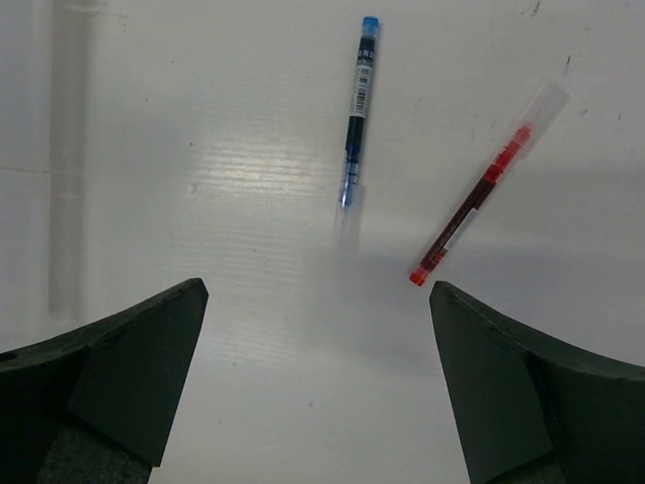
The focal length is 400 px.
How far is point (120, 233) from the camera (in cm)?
27.1
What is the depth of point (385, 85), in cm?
23.9
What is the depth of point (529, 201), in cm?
23.8
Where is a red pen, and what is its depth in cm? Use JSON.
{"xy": [551, 98], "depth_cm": 22.9}
